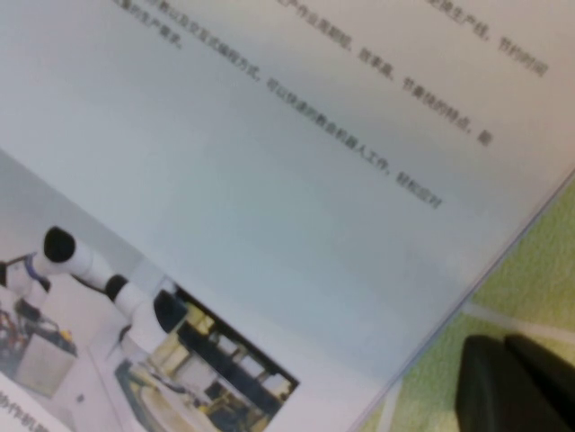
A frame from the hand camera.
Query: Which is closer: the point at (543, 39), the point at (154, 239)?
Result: The point at (543, 39)
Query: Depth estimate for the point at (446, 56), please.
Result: 4.5 inches
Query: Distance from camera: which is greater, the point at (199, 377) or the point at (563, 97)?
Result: The point at (199, 377)
